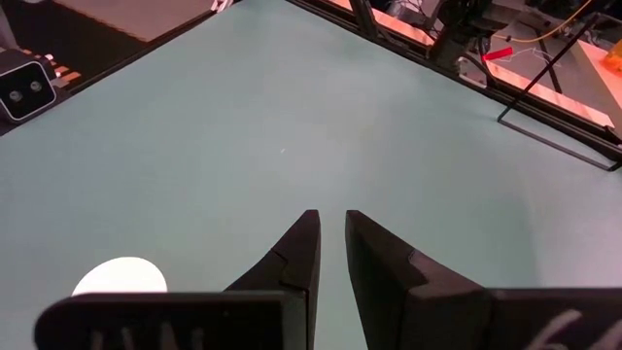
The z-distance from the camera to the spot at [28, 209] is 246 mm.
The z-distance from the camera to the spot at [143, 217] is 267 mm.
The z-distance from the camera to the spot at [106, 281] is 173 mm.
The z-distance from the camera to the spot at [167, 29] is 450 mm.
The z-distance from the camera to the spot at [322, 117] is 411 mm.
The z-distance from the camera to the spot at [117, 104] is 335 mm.
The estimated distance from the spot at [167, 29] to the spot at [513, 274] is 532 mm.
